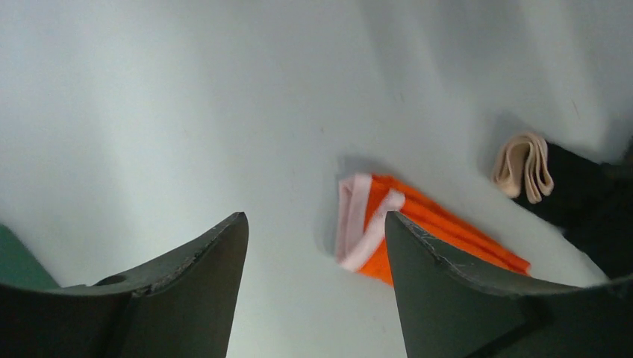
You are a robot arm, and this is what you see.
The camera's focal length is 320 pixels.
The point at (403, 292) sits 11.8 cm from the camera.
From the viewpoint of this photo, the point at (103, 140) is 31.7 cm away.
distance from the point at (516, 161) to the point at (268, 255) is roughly 30.1 cm
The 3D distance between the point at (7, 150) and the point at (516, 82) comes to 55.9 cm.
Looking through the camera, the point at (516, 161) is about 36.8 cm away.
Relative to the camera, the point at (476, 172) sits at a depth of 38.3 cm.
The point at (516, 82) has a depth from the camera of 39.8 cm.
